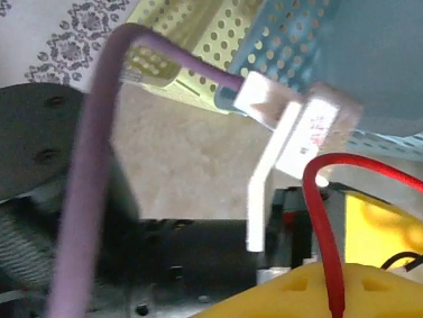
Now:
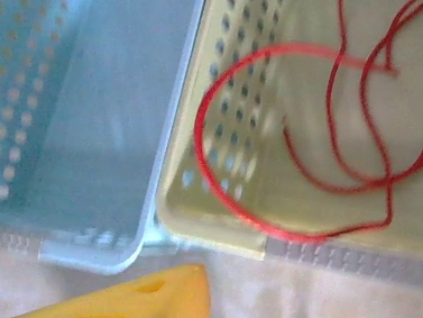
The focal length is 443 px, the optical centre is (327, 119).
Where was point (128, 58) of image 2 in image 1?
[385, 20]
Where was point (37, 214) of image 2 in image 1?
hidden
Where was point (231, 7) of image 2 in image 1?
out of view
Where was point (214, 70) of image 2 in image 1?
out of view
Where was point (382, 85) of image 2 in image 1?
out of view
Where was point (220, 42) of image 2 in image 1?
out of view
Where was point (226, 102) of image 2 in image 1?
out of view
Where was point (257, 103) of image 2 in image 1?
out of view
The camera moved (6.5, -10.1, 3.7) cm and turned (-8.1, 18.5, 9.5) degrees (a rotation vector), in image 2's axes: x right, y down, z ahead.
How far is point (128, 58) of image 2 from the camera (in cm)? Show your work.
Match in image 1: (385, 20)
Lens distortion: small
Without the rotation = (385, 20) rotated by (8.1, -18.5, -9.5) degrees = (216, -47)
Parallax in y = -47 - 58 = -105 px
Pixels from centre = -47 - 119 = -166 px
Depth = (focal length * move down - pixels from centre * move ahead) / parallax = (443 * (-10.1) - (-166) * 3.7) / (-105) = (-4474.3 - (-614.2)) / (-105) = -3860.1 / (-105) = 36.8 cm
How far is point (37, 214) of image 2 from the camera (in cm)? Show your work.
Match in image 1: hidden, so can't triangulate
Depth by eye: about 34.8 cm
